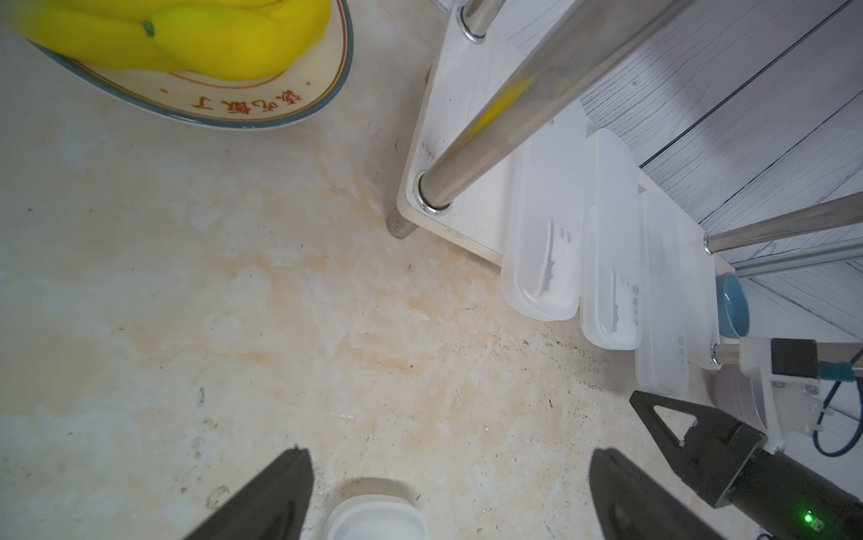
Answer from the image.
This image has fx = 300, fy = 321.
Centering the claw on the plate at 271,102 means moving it 121 millimetres left and 100 millimetres up.
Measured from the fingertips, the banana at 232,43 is 222 millimetres away.
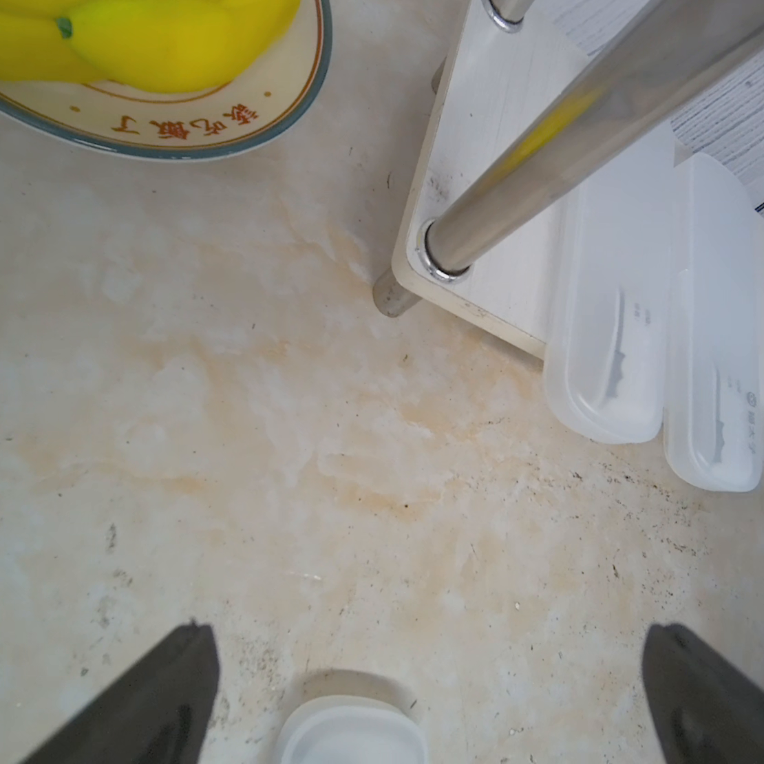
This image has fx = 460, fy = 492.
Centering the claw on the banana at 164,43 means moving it 99 millimetres left and 115 millimetres up.
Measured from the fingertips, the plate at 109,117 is 236 millimetres away.
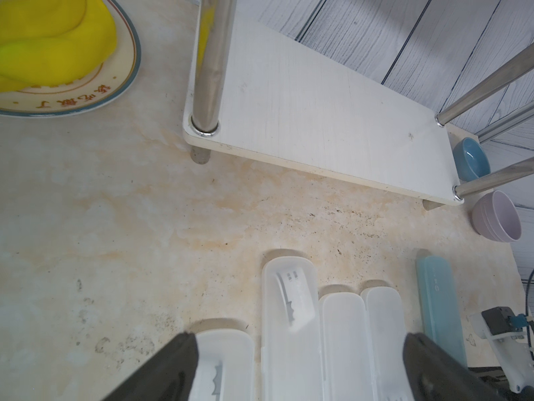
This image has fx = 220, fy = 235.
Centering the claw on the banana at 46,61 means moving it 218 millimetres left and 110 millimetres up.
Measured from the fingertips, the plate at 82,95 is 318 millimetres away.
